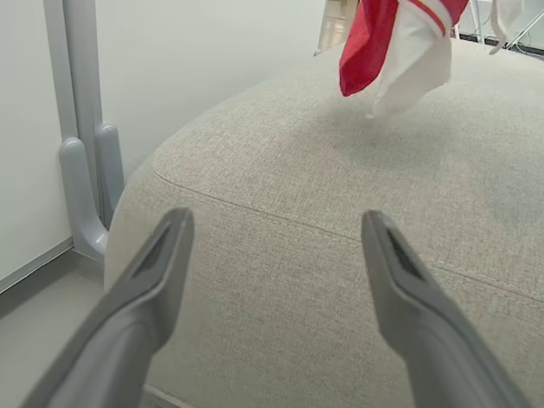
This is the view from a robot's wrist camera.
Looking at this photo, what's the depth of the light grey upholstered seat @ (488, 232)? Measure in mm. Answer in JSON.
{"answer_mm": 290}

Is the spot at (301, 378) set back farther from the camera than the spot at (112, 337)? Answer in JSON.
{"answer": true}

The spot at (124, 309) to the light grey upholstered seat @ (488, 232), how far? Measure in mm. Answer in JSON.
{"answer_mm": 278}

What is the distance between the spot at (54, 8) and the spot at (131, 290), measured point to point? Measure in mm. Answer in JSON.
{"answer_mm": 539}

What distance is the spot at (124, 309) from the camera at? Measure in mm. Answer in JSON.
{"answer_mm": 74}

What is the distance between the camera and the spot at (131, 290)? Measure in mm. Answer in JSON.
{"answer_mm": 78}

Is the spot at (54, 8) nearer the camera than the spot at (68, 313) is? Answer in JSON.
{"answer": true}

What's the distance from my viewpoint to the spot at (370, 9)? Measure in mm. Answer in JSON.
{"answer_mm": 327}

